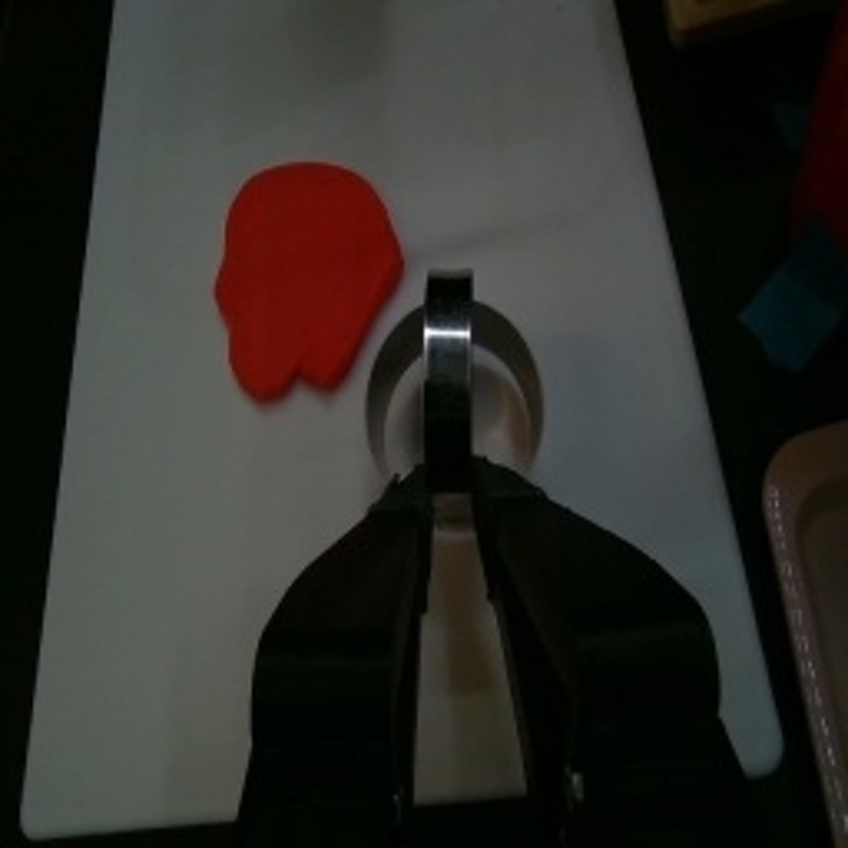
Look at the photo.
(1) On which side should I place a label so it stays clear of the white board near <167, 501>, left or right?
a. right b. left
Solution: a.
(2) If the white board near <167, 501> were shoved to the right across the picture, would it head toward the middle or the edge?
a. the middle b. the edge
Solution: a.
